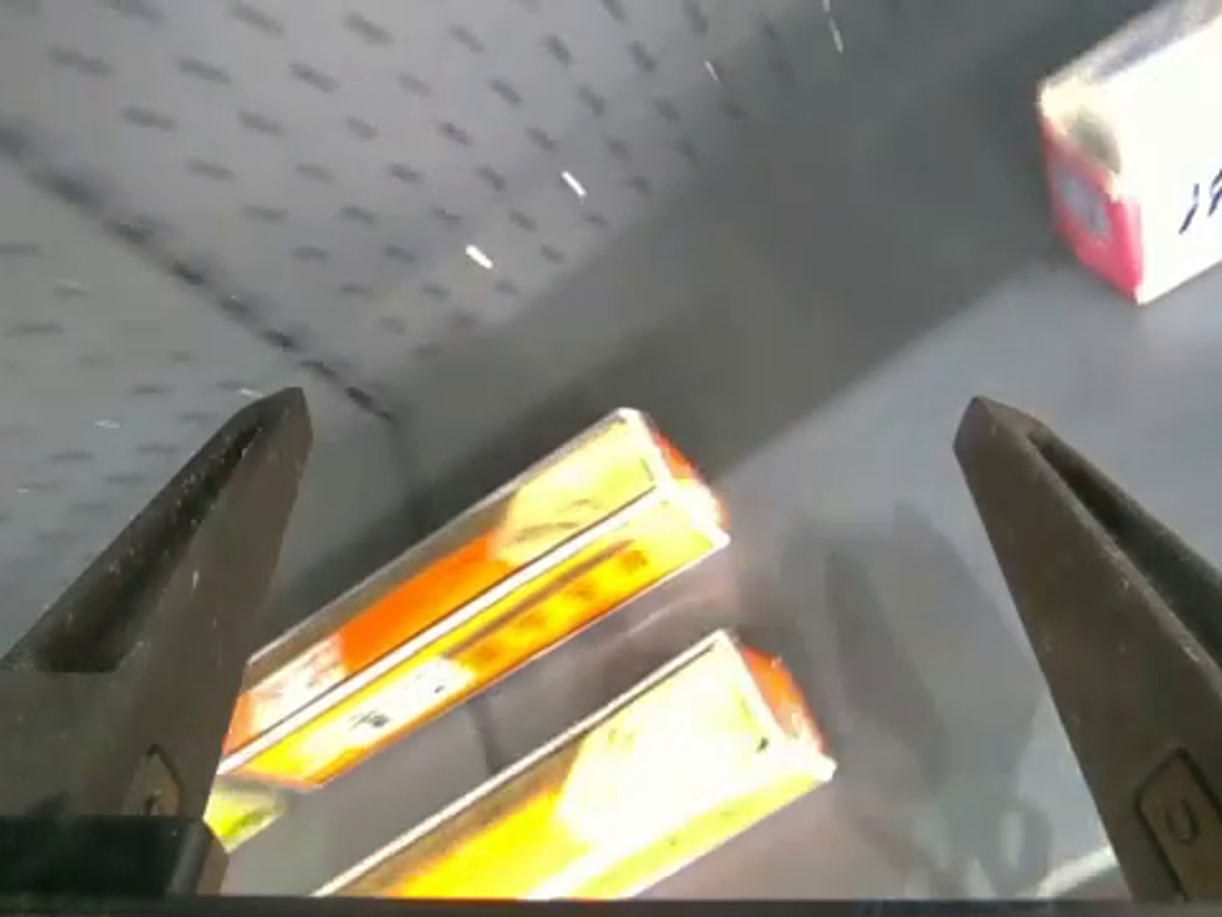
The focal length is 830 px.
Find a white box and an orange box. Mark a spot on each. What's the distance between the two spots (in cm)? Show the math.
White box: pixel (1210, 115), depth ≈ 20.3 cm
Orange box: pixel (599, 523), depth ≈ 26.2 cm
Difference in the image plane ≈ 18.2 cm
Depth difference = 26.2 - 20.3 = 5.9 cm
Distance = sqrt(difference in the image plane^2 + depth difference^2) = sqrt(18.2^2 + 5.9^2) = 19.1 cm
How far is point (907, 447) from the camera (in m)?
0.269
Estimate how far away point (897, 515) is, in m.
0.260
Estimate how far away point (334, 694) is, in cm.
28.7
